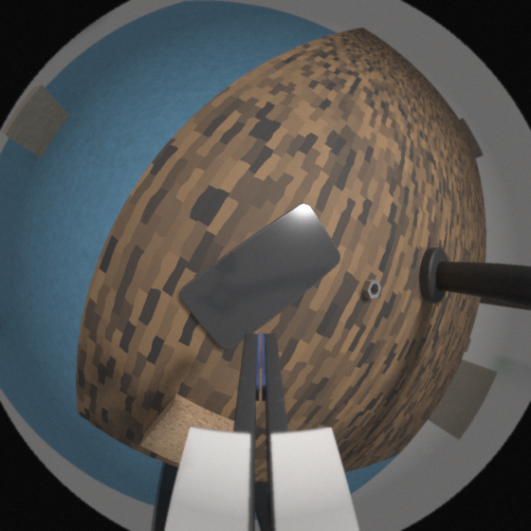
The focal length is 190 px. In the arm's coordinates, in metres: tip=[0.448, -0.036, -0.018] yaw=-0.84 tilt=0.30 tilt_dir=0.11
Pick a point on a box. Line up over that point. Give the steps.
Box: pixel (178, 427)
Spot straight below the gripper: (245, 306)
Gap right in the image ≈ -0.075 m
Gap up in the image ≈ -0.132 m
Image right, in the arm's axes = (cos(yaw), sin(yaw)) = (cos(-0.84), sin(-0.84)) = (0.667, -0.745)
Image up, in the arm's axes = (-sin(yaw), cos(yaw)) = (0.745, 0.667)
Move = gap right × image right + gap up × image up = -0.075 × (0.667, -0.745) + (-0.132) × (0.745, 0.667) = (-0.148, -0.032) m
Target = tip + move = (0.448, -0.036) + (-0.148, -0.032) = (0.300, -0.068) m
Length of the move = √((-0.148)² + (-0.032)²) = 0.151 m
Lined up to begin with (within 0.02 m)? 0.151 ≥ 0.02, so no
